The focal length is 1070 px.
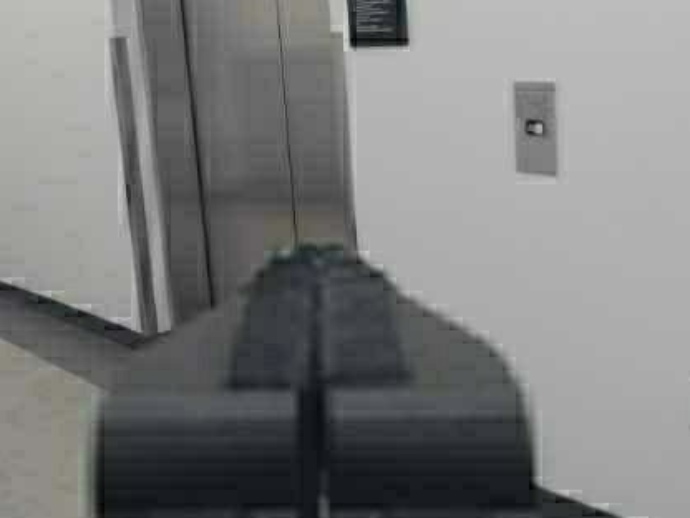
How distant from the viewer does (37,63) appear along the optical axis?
3.861m

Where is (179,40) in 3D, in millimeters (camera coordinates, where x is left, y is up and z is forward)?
(499, 662, 3229)

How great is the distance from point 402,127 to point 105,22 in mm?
1371

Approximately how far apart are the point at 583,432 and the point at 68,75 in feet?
7.419

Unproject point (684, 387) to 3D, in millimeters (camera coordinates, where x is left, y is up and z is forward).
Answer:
(-665, -253, 2100)

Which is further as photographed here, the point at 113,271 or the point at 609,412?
the point at 113,271

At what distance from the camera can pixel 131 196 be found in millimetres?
3534

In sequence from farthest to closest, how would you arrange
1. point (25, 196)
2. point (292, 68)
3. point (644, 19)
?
point (25, 196), point (292, 68), point (644, 19)

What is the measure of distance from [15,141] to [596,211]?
2.657 m

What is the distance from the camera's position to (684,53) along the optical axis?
194.2 centimetres

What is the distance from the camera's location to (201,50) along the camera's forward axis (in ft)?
10.356

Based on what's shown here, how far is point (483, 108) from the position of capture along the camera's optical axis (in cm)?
232.7

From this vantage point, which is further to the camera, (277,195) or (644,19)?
(277,195)

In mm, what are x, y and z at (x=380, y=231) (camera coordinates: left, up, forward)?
(-89, 69, 2666)

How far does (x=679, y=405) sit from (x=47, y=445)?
1.773 metres

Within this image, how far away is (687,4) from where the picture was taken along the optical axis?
1915mm

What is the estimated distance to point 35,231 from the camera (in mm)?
4150

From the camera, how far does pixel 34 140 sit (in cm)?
399.5

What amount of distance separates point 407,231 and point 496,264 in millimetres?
283

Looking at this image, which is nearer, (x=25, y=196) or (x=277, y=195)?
(x=277, y=195)

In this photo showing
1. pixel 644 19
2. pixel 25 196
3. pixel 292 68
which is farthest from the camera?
pixel 25 196

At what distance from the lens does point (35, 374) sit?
3.599m

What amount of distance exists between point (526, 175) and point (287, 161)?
2.820 ft
